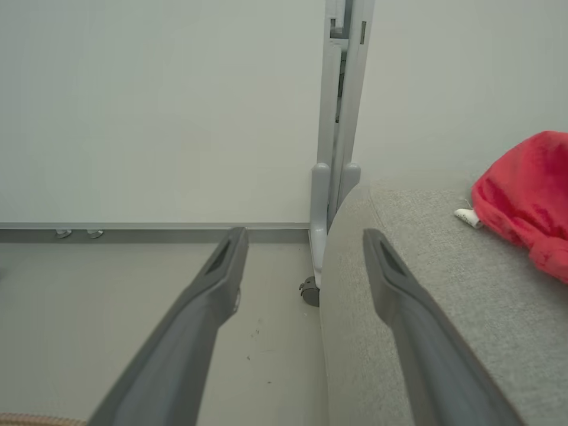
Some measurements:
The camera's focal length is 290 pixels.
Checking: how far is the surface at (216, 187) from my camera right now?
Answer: around 26.0 inches
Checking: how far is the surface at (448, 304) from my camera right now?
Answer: around 7.4 inches
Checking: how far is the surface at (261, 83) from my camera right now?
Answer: around 21.4 inches
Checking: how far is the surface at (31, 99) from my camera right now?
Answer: around 21.9 inches
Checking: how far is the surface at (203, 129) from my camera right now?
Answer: around 23.2 inches
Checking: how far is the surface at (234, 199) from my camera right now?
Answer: around 26.6 inches
